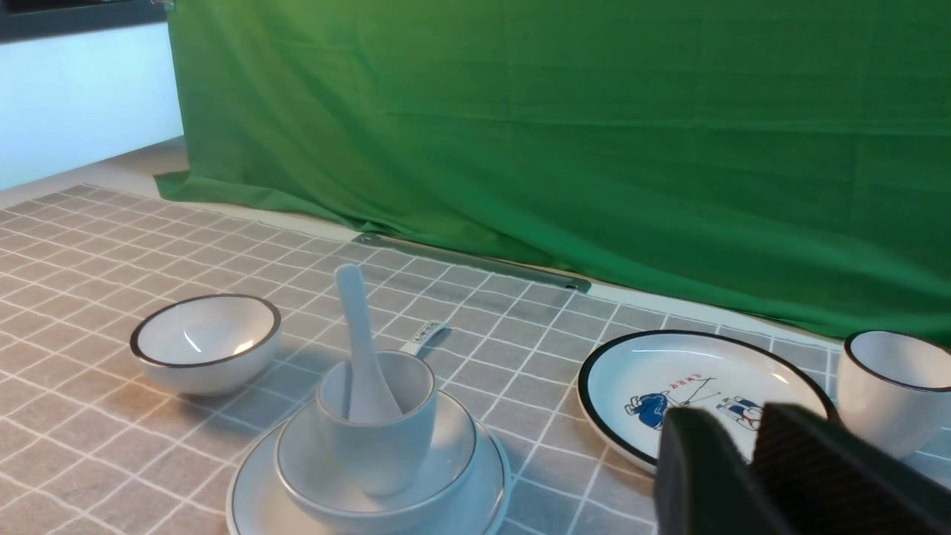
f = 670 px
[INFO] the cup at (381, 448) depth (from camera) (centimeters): 39.7
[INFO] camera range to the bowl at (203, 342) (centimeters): 56.9
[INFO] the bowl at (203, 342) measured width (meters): 0.110
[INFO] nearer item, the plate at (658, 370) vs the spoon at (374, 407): spoon
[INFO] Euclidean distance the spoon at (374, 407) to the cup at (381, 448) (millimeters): 37
